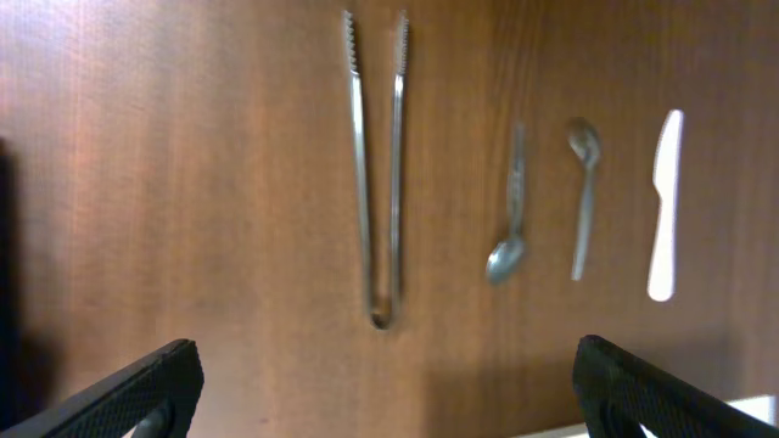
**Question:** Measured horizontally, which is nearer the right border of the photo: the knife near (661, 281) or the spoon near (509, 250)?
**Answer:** the knife

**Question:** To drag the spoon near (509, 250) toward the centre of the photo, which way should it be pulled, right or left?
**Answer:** left

